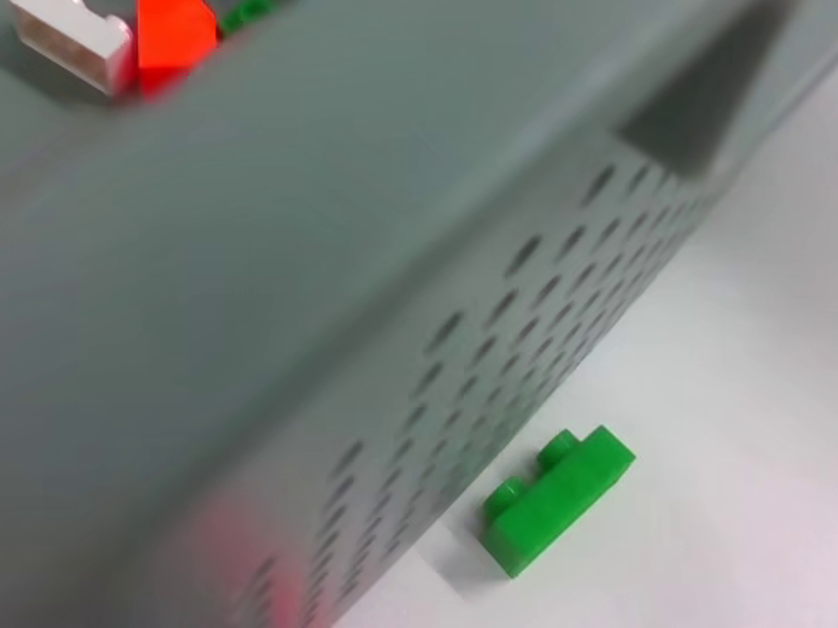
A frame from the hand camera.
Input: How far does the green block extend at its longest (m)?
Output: 0.034
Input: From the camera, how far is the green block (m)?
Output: 0.208
